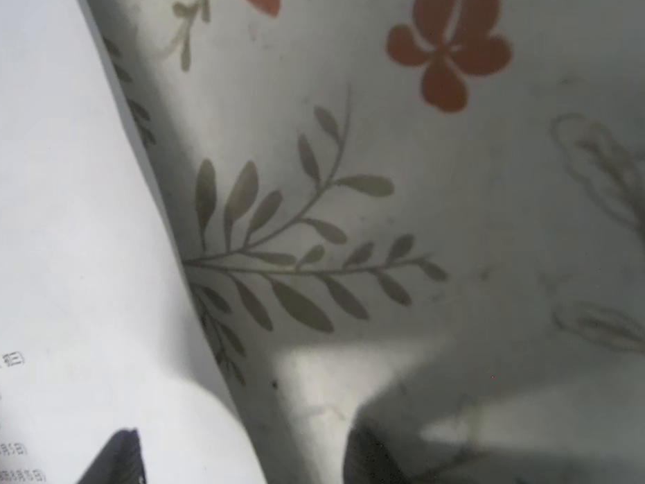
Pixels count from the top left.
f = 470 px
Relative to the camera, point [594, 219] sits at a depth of 74 mm.
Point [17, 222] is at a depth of 112 mm.
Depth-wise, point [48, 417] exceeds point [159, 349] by 25 mm.
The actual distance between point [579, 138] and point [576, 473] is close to 53 mm.
